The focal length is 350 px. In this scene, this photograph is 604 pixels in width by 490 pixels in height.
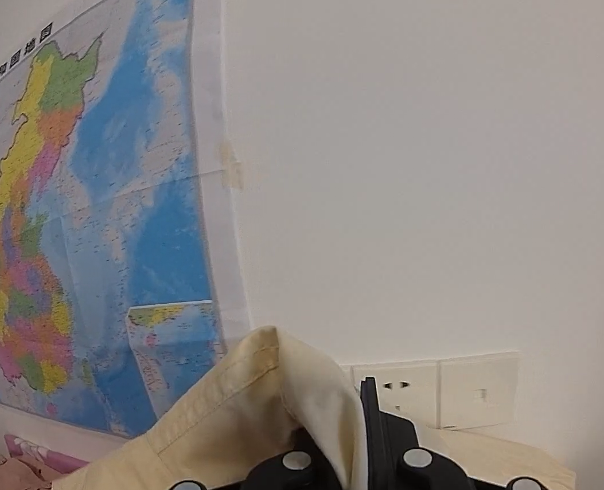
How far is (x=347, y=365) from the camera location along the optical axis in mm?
321

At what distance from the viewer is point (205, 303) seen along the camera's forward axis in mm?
345

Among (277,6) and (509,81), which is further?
(277,6)

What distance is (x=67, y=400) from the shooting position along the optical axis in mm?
437

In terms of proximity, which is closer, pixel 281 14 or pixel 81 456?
pixel 281 14

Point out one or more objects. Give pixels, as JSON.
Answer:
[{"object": "cream shirt", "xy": [210, 441]}]

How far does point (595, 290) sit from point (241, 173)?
1.171 feet

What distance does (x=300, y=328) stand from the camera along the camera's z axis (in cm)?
32.6

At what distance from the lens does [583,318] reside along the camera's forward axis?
0.261 meters

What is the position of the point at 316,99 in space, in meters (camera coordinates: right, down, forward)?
(0.009, -0.129, 0.295)

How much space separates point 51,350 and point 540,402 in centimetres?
65.1

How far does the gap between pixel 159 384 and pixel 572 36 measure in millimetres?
595

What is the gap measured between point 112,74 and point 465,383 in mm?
507

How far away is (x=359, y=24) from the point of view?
0.910 ft

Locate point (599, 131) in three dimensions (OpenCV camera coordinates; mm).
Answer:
(273, -125, 237)

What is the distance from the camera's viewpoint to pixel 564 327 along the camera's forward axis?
0.267m

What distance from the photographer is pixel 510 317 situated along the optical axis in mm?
280

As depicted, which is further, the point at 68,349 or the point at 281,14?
the point at 68,349
